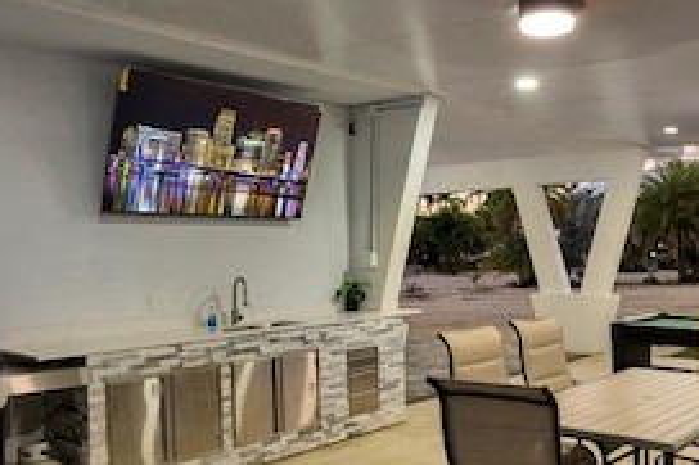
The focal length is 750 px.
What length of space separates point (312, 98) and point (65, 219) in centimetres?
220

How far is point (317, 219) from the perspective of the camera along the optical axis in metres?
6.39

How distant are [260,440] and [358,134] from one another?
2759 mm

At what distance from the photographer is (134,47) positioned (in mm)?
4810

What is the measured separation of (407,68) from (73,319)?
270cm

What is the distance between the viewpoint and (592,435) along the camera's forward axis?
284 centimetres

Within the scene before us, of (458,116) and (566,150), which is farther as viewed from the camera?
(566,150)

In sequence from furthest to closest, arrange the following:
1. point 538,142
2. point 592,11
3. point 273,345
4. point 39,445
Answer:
point 538,142 > point 273,345 > point 39,445 > point 592,11

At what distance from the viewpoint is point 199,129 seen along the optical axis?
5.27 metres

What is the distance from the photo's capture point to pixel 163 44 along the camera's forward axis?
478 cm

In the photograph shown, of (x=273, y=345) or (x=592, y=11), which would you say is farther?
(x=273, y=345)

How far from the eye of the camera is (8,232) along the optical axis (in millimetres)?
4768

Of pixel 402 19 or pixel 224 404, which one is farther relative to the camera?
pixel 224 404

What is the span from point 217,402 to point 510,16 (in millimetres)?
2939

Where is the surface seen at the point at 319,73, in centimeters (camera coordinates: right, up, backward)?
(-16, 109, -536)

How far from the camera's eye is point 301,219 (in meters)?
6.28

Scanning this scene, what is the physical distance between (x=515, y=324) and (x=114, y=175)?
8.82 feet

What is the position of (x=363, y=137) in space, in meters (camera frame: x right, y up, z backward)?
(0.17, 0.80, -6.54)

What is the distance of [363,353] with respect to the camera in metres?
5.85

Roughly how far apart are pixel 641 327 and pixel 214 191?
3.61 metres

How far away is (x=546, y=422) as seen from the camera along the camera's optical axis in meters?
2.31

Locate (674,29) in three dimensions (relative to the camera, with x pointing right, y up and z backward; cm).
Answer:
(182, 113, -398)

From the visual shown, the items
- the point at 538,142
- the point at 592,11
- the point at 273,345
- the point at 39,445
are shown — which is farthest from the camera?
the point at 538,142
